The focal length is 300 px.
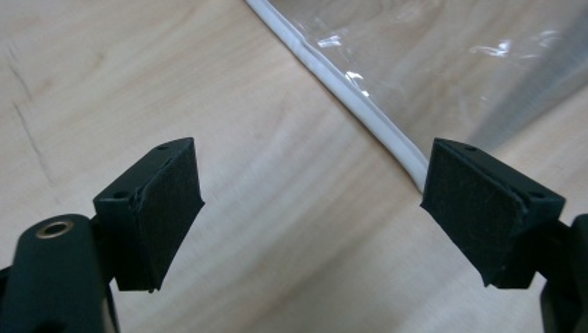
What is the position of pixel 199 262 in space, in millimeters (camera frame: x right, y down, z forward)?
(-43, 44, 137)

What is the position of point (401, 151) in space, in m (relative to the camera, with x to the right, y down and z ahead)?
(0.055, -0.008, 0.155)

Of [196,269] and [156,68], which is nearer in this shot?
[196,269]

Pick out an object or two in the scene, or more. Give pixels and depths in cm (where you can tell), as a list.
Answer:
- clear plastic bag (450, 63)
- pale wooden table (139, 77): 18.4 cm

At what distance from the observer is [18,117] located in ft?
0.568

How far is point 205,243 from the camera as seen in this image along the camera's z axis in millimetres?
140

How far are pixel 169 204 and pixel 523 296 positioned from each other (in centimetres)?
14.8

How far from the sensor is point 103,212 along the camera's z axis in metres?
0.065

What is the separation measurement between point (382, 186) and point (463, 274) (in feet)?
0.172

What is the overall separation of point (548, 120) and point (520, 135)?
20mm

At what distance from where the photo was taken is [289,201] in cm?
14.7

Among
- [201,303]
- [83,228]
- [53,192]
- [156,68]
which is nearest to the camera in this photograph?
[83,228]

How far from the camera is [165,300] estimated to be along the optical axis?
13.1cm

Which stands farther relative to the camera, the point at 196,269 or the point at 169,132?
the point at 169,132

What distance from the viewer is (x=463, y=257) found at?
5.37 inches

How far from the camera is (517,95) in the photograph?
171 millimetres

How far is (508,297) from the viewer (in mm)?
129

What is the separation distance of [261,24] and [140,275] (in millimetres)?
181
